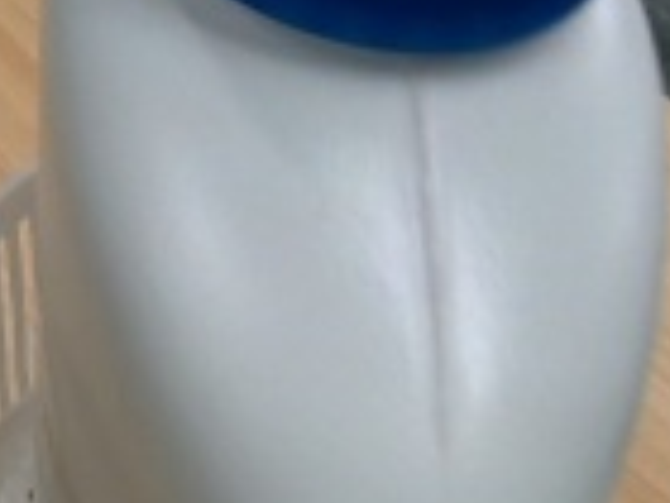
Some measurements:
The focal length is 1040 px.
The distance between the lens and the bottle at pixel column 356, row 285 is 69 mm.
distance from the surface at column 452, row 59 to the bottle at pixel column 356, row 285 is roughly 18 mm
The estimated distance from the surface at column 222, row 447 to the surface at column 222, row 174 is 18 mm.
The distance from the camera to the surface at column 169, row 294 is 68 mm.
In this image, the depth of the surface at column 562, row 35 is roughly 79 mm.
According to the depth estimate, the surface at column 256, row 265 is 68 mm from the camera.
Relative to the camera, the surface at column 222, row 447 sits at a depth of 67 mm.
